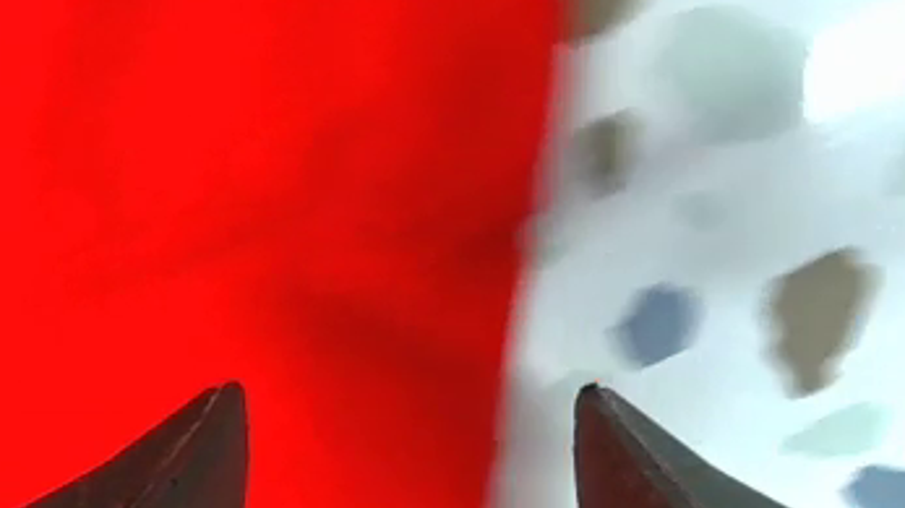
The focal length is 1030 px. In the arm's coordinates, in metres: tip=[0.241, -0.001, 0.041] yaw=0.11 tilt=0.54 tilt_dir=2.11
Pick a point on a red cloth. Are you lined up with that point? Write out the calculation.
Red cloth: at (58, 19)
Going straight down, the gripper lands at: (456, 320)
Error right in the image ≈ -0.069 m
Error up in the image ≈ 0.050 m
Image right, in the arm's axes = (cos(yaw), sin(yaw)) = (cos(0.11), sin(0.11)) = (0.994, 0.110)
Image up, in the arm's axes = (-sin(yaw), cos(yaw)) = (-0.110, 0.994)
Move = error right × image right + error up × image up = -0.069 × (0.994, 0.110) + 0.050 × (-0.110, 0.994) = (-0.074, 0.042) m
Target = tip + move = (0.241, -0.001) + (-0.074, 0.042) = (0.167, 0.041) m
Distance to move = √((-0.074)² + 0.042²) = 0.085 m
Lined up (within 0.02 m)? 0.085 ≥ 0.02, so no
